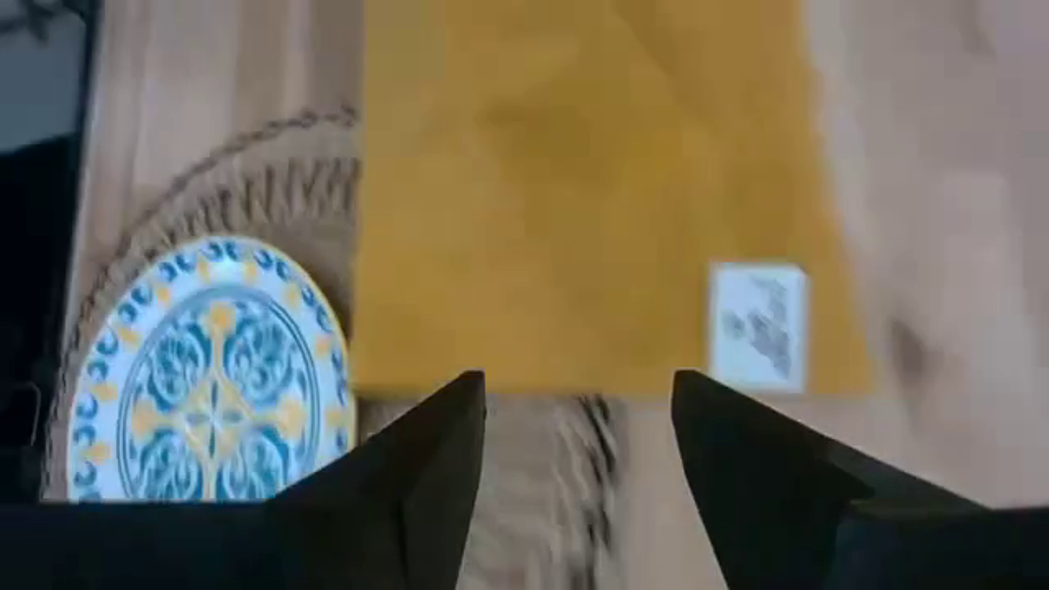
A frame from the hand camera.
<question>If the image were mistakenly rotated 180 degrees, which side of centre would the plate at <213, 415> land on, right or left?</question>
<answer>Right.</answer>
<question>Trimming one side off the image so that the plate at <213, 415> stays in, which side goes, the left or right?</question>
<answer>Right.</answer>
